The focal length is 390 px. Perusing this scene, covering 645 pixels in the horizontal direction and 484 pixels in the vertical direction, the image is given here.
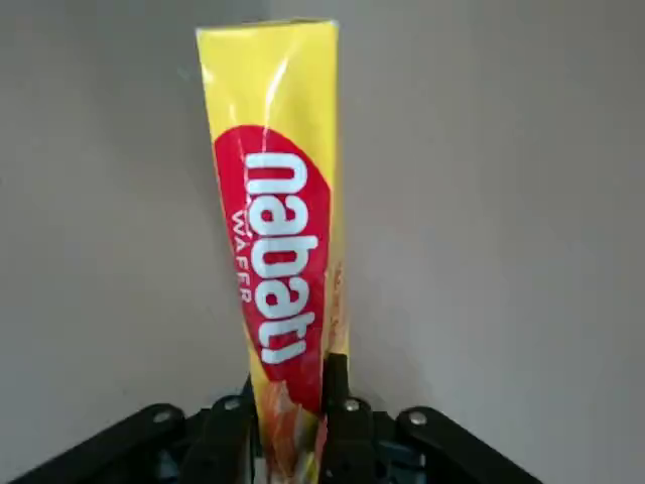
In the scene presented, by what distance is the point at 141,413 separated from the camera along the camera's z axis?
0.105 m

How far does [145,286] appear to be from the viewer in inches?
12.68

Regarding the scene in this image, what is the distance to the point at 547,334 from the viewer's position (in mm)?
347

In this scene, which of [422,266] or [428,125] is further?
[422,266]

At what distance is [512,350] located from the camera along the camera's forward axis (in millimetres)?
349

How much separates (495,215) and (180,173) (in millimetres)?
257

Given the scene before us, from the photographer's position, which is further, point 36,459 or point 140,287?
point 36,459

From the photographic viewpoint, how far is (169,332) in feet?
1.086

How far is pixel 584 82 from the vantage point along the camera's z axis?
1.001ft

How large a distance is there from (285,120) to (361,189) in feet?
0.788

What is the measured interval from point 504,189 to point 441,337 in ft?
0.448

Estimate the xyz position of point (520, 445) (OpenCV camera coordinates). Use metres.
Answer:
(0.187, 0.188, 0.369)

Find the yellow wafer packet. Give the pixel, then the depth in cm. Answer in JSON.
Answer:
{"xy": [274, 223], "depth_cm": 8.5}

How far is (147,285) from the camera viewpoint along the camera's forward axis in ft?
1.057

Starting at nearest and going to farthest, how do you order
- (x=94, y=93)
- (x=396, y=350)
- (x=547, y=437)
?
1. (x=94, y=93)
2. (x=396, y=350)
3. (x=547, y=437)

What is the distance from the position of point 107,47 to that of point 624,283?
1.520 feet

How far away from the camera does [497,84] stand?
0.302 metres

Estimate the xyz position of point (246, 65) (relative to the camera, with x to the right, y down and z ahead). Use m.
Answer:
(-0.015, -0.035, 0.074)
